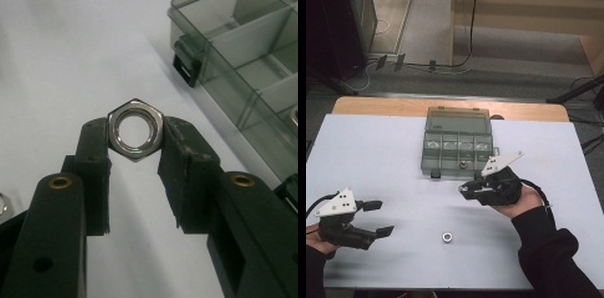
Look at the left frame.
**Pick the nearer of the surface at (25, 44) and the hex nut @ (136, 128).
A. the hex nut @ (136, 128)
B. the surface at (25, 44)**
A.

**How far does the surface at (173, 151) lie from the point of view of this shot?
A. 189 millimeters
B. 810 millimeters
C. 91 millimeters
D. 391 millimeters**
C.

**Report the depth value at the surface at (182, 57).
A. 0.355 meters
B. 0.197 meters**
B.

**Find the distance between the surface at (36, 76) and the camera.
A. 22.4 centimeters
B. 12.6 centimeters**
A.

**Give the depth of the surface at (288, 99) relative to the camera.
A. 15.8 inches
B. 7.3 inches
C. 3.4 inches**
B.

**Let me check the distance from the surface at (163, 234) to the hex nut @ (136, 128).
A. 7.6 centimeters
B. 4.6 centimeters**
A.

